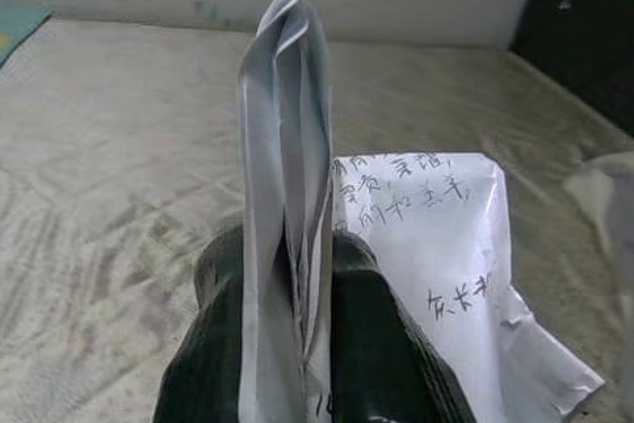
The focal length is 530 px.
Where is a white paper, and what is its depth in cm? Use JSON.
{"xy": [431, 212], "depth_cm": 12.6}
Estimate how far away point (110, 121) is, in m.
0.904
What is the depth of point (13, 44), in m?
1.128
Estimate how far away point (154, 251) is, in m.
0.651
